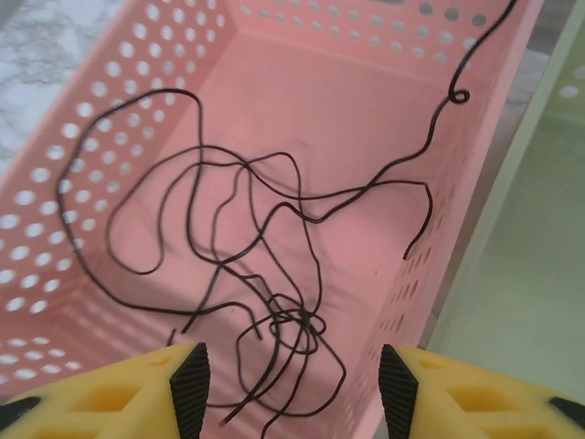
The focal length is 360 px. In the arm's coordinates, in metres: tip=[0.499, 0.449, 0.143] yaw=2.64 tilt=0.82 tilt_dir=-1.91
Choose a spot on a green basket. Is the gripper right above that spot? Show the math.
Green basket: at (513, 317)
Going straight down, the gripper lands at: (333, 357)
Gap right in the image ~ 0.098 m
Gap up in the image ~ 0.019 m
Image right, in the arm's axes = (cos(yaw), sin(yaw)) = (cos(2.64), sin(2.64)) = (-0.877, 0.481)
Image up, in the arm's axes = (-sin(yaw), cos(yaw)) = (-0.481, -0.877)
Move = gap right * image right + gap up * image up = 0.098 * (-0.877, 0.481) + 0.019 * (-0.481, -0.877) = (-0.095, 0.030) m
New position = tip + move = (0.499, 0.449) + (-0.095, 0.030) = (0.404, 0.479) m
Distance to move = sqrt((-0.095)**2 + 0.030**2) = 0.100 m
Lined up (within 0.02 m)? 0.100 >= 0.02, so no
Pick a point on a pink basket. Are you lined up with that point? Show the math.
Pink basket: at (338, 82)
Going straight down, the gripper lands at: (333, 357)
Gap right in the image ~ 0.012 m
Gap up in the image ~ 0.184 m
Image right, in the arm's axes = (cos(yaw), sin(yaw)) = (cos(2.64), sin(2.64)) = (-0.877, 0.481)
Image up, in the arm's axes = (-sin(yaw), cos(yaw)) = (-0.481, -0.877)
Move = gap right * image right + gap up * image up = 0.012 * (-0.877, 0.481) + 0.184 * (-0.481, -0.877) = (-0.099, -0.156) m
New position = tip + move = (0.499, 0.449) + (-0.099, -0.156) = (0.400, 0.293) m
Distance to move = sqrt((-0.099)**2 + (-0.156)**2) = 0.185 m
Lined up (within 0.02 m)? 0.185 >= 0.02, so no
